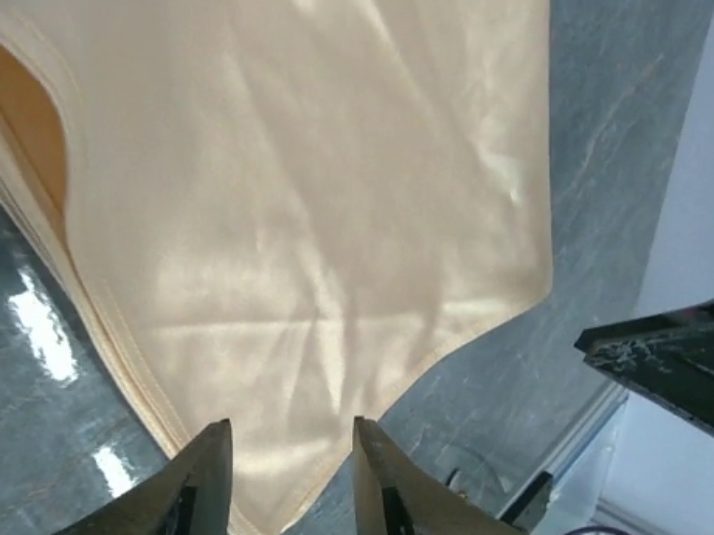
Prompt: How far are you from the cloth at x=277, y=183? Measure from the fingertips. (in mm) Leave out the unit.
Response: 100

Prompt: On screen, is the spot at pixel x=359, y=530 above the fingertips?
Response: no

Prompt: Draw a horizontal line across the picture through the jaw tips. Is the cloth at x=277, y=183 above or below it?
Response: above

